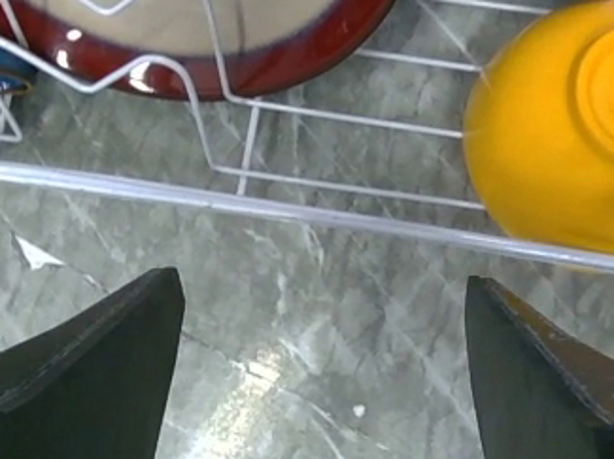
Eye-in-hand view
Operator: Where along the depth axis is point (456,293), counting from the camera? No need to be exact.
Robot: 325 mm.
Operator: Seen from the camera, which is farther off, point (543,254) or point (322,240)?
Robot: Point (322,240).
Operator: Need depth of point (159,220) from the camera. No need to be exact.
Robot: 341 mm.
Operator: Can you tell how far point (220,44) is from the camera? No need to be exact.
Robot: 305 mm.
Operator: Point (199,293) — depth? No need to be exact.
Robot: 335 mm.
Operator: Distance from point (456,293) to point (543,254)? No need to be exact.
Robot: 80 mm.
